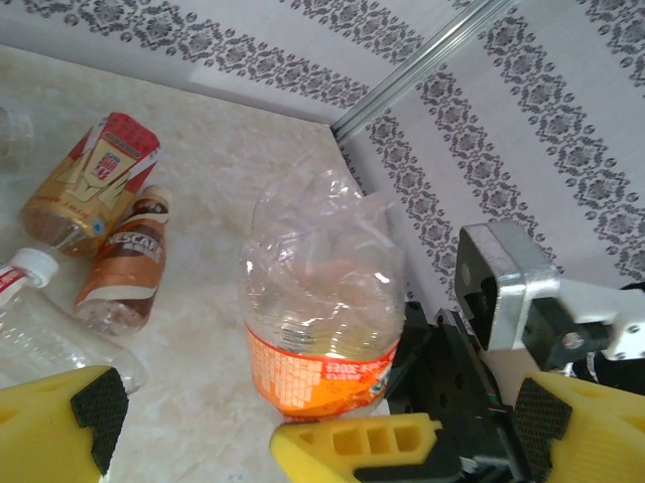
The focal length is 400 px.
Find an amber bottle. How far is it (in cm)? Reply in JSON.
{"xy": [91, 181], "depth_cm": 33.6}
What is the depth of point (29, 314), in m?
0.318
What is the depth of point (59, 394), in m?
0.075
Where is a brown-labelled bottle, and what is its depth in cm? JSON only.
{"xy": [126, 262], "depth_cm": 33.3}
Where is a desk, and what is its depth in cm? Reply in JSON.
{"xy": [232, 161], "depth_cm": 56.9}
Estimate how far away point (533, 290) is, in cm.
13.9
